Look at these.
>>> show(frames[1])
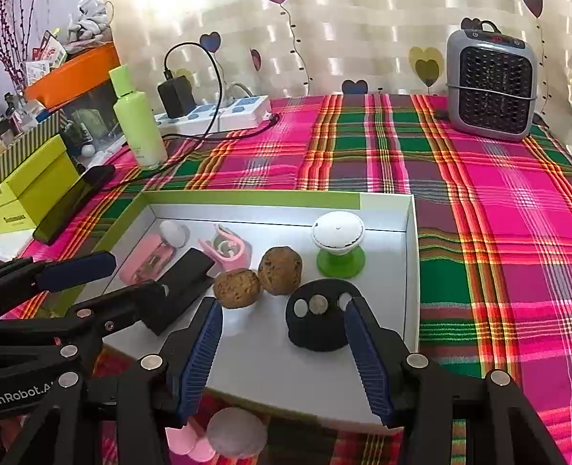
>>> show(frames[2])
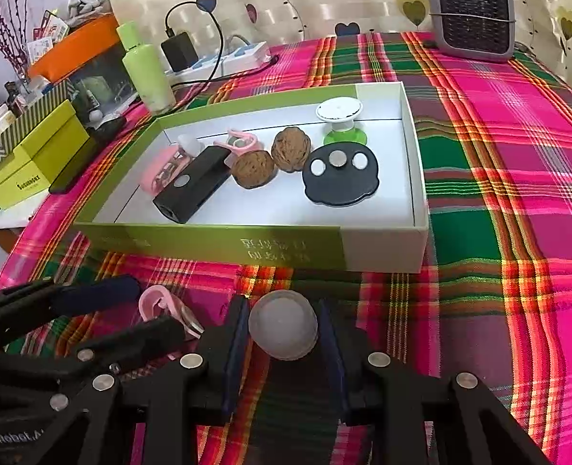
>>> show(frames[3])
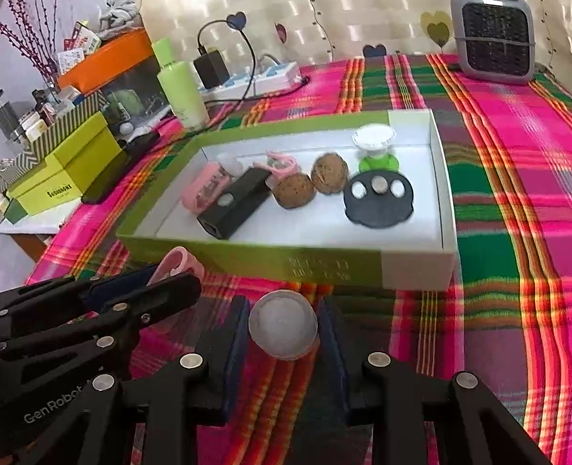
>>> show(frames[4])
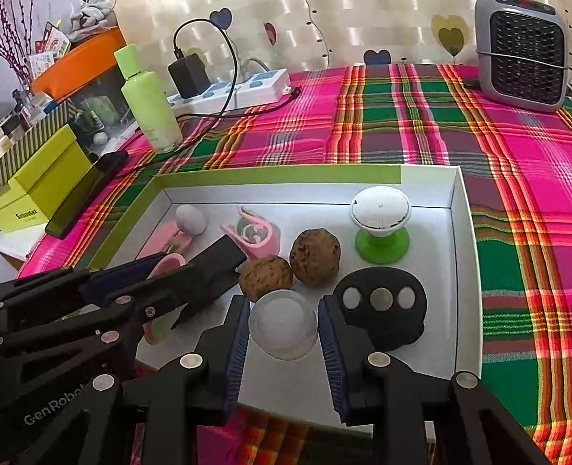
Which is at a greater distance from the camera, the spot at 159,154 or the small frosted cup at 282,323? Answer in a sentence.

Between the spot at 159,154 and the small frosted cup at 282,323, the greater distance from the camera belongs to the spot at 159,154.

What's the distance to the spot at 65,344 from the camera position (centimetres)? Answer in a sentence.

The spot at 65,344 has a depth from the camera of 7.6 centimetres.

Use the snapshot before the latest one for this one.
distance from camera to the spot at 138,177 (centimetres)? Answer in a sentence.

From the lens, the spot at 138,177 is about 36.8 centimetres away.

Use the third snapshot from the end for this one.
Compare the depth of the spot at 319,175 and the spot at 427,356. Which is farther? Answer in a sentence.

In terms of distance to the camera, between the spot at 319,175 and the spot at 427,356 the larger belongs to the spot at 319,175.

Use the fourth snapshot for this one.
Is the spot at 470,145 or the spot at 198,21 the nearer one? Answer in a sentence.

Of the spot at 470,145 and the spot at 198,21, the lower depth value goes to the spot at 470,145.

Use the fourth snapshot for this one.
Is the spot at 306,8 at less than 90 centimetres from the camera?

Yes

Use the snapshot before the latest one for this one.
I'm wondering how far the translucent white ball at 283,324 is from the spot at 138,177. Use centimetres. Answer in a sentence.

As the crow flies, the spot at 138,177 to the translucent white ball at 283,324 is 34.3 centimetres.

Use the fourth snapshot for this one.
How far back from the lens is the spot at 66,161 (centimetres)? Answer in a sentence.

The scene depth at the spot at 66,161 is 38.6 centimetres.

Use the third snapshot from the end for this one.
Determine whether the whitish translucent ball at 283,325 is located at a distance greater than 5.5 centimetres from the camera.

Yes

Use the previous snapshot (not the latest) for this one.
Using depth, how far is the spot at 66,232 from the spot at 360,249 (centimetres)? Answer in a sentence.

Measured point to point, the spot at 66,232 and the spot at 360,249 are 40.9 centimetres apart.

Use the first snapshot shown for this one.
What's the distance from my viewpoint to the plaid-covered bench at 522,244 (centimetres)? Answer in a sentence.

The plaid-covered bench at 522,244 appears at a camera distance of 17.6 centimetres.

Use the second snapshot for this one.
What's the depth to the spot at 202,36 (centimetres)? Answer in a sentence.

Along the camera's viewing axis, the spot at 202,36 is 51.7 centimetres out.

